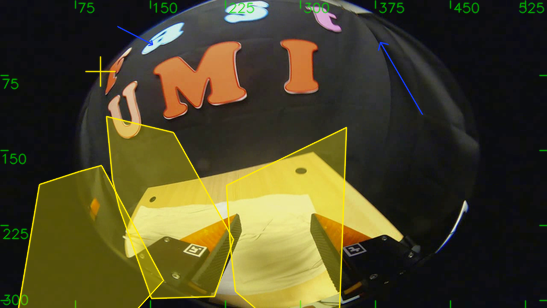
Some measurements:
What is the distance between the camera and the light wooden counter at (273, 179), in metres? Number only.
0.620
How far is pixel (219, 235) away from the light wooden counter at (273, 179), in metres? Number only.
0.530
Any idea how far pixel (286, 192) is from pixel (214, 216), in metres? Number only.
0.301
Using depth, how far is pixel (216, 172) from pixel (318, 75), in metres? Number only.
0.728
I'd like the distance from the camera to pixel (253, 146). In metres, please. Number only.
0.637
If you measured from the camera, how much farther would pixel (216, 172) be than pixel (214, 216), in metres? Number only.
0.247
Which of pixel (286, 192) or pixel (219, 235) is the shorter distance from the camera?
pixel (219, 235)
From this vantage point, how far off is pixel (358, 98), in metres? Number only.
0.577
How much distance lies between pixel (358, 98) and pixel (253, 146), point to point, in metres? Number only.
0.638
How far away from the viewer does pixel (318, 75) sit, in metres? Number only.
0.484
